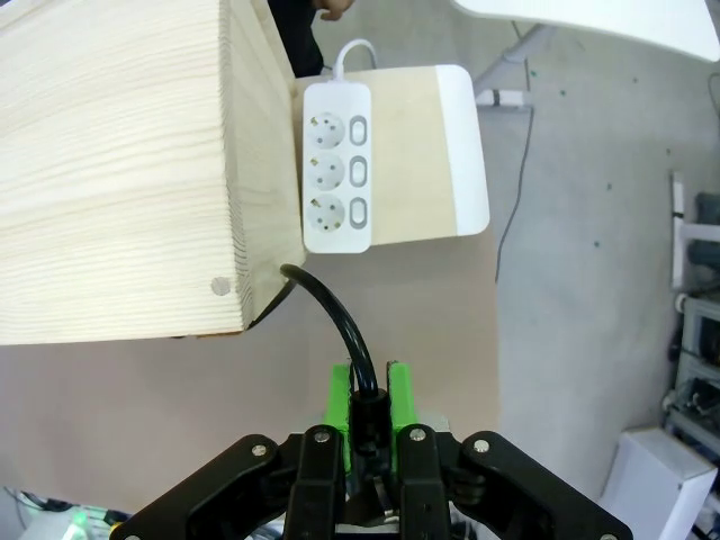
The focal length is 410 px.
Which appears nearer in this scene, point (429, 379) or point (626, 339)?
point (429, 379)

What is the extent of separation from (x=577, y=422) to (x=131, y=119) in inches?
74.77

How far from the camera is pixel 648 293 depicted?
1.48 meters

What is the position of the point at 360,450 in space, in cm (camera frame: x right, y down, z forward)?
(0.0, 5.5, 12.3)

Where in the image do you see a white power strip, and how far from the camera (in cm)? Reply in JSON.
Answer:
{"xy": [336, 169], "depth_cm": 39.4}

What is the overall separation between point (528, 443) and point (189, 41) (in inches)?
71.51

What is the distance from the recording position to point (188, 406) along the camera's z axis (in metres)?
0.52

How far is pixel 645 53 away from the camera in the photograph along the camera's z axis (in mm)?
1320

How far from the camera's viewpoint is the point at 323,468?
92mm

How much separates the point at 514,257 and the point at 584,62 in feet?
2.91

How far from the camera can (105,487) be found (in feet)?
1.77

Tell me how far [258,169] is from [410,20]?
54.86 inches

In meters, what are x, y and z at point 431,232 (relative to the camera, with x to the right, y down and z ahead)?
(0.079, -0.052, 0.444)

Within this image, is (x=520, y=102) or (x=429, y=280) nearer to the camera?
(x=429, y=280)

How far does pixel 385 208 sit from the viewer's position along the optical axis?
438mm

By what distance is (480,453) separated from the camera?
9.6 centimetres

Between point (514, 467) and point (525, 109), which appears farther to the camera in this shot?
point (525, 109)

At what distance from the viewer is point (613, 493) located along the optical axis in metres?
1.56
